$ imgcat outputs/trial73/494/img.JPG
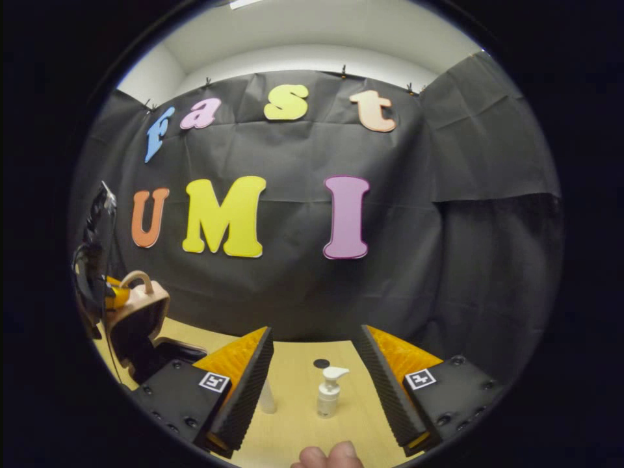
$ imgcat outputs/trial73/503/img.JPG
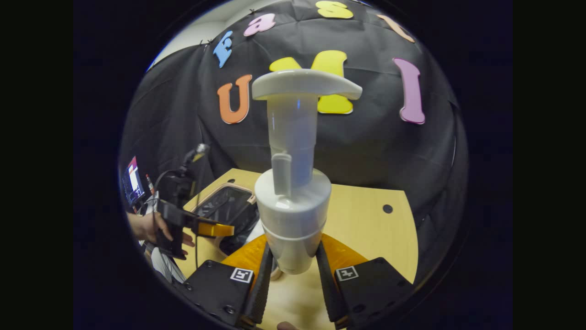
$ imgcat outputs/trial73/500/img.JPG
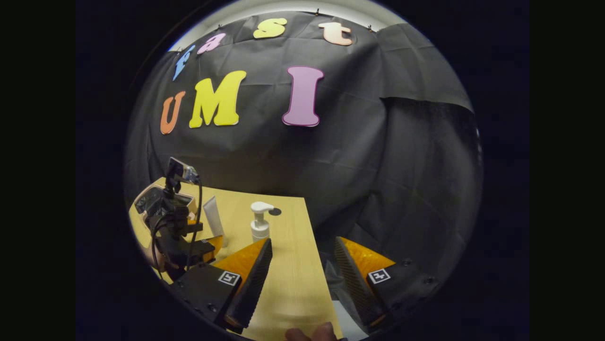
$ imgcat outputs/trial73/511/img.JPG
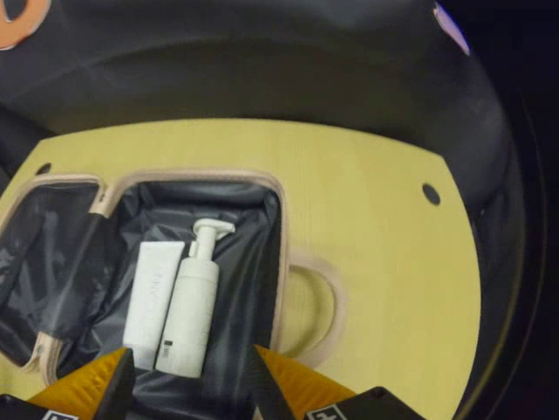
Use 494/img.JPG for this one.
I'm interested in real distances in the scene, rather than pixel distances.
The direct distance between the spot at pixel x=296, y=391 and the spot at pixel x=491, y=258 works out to 836 mm.
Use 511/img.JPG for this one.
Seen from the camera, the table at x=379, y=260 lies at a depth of 355 mm.
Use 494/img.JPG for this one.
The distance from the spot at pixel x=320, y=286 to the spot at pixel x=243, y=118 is 865 mm.
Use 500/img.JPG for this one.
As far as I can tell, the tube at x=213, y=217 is 310 mm from the camera.
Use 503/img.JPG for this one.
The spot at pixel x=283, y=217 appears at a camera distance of 71 mm.
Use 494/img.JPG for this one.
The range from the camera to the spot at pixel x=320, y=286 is 692 mm.
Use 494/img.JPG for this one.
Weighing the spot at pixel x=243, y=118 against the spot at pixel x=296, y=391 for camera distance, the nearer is the spot at pixel x=296, y=391.
